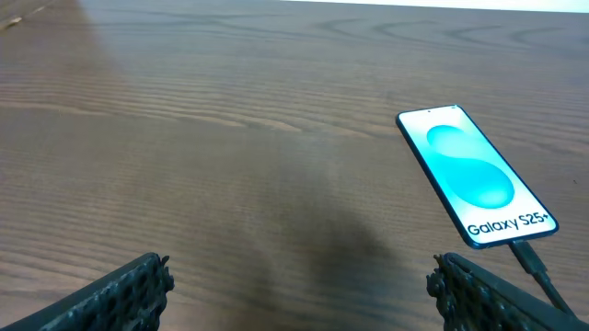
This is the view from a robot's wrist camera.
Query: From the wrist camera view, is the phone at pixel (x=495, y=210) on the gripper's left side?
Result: no
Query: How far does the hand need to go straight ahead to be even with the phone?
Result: Looks like 12.9 centimeters.
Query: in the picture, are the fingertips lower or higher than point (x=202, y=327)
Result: The fingertips are higher in the picture.
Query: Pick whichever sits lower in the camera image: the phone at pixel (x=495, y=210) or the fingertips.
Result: The fingertips are lower in the camera image.
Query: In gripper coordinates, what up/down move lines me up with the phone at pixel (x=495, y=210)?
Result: It's 6.5 centimeters down.
